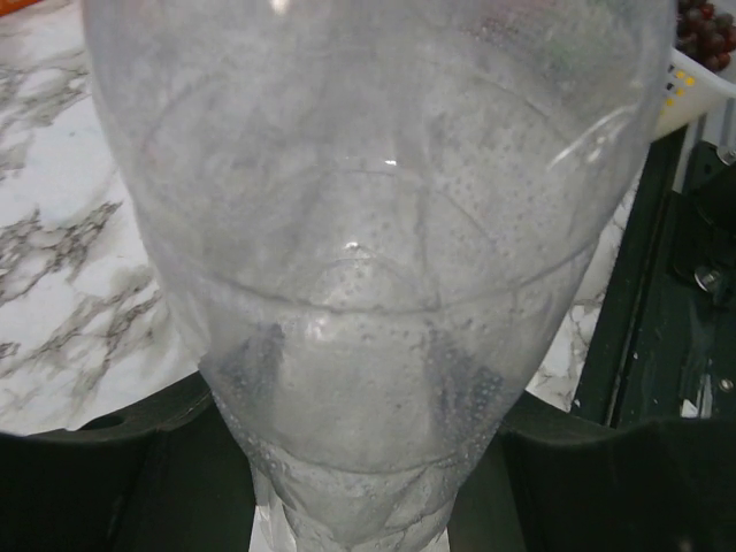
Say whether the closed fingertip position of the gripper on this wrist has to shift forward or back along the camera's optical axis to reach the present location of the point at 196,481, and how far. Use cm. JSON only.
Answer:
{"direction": "back", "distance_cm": 6.8}

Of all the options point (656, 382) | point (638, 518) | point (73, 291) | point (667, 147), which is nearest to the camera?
point (638, 518)

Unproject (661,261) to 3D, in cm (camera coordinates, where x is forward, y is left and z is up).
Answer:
(41.9, -27.3, 1.9)

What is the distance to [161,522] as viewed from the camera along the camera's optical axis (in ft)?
0.226

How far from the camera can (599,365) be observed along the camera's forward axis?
0.363 metres

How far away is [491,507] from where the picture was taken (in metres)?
0.074

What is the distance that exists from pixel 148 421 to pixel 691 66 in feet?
1.582

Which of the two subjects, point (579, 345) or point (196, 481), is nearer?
point (196, 481)

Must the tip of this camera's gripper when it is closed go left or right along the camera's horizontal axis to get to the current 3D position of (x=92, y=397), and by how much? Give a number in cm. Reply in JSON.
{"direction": "left", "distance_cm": 17.0}

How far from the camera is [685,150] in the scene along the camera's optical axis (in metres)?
0.499

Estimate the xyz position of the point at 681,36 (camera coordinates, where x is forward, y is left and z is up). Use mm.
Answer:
(429, -299, 236)

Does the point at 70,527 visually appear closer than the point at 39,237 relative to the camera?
Yes

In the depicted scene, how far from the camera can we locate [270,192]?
388 mm

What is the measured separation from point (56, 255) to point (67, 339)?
6.6cm

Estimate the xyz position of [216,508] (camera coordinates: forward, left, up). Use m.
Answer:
(0.091, 0.031, -0.046)

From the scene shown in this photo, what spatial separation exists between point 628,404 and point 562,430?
33.8cm

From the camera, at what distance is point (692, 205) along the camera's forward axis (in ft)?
1.472

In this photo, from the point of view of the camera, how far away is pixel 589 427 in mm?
74

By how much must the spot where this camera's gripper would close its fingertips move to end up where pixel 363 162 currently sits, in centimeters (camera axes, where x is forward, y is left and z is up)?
(24.7, 0.0, 12.3)

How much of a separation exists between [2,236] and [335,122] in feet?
0.888

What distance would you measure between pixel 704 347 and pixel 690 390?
45mm

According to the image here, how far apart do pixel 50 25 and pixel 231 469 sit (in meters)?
0.500

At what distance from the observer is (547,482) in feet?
0.167

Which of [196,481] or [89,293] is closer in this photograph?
[196,481]

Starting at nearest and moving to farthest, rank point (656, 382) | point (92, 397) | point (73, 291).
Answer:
point (92, 397), point (73, 291), point (656, 382)

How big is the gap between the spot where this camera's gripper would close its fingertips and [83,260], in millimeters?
267

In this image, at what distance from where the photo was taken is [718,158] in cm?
49.1
